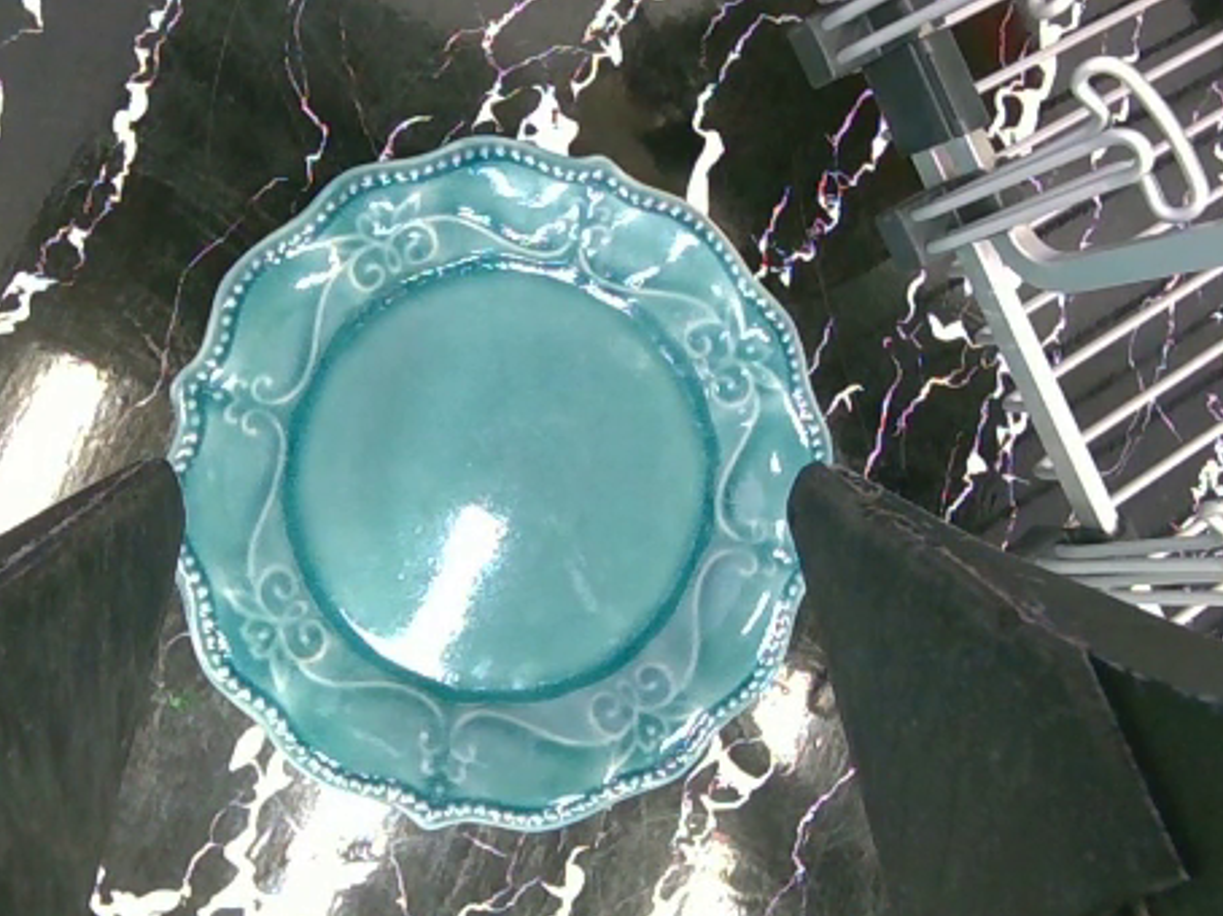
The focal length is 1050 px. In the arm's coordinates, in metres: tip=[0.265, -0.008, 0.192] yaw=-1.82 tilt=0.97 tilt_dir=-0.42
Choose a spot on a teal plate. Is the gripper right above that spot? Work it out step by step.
Teal plate: at (499, 427)
Spot straight below the gripper: (358, 467)
Offset right in the picture ≈ 0.044 m
Offset up in the picture ≈ 0.013 m
Picture right, in the arm's axes = (cos(yaw), sin(yaw)) = (cos(-1.82), sin(-1.82)) = (-0.247, -0.969)
Picture up, in the arm's axes = (-sin(yaw), cos(yaw)) = (0.969, -0.247)
Move = offset right · picture right + offset up · picture up = 0.044 · (-0.247, -0.969) + 0.013 · (0.969, -0.247) = (0.002, -0.046) m
Target = tip + move = (0.265, -0.008) + (0.002, -0.046) = (0.267, -0.054) m
Distance to move = √(0.002² + (-0.046)²) = 0.046 m
Lined up (within 0.02 m)? 0.046 ≥ 0.02, so no
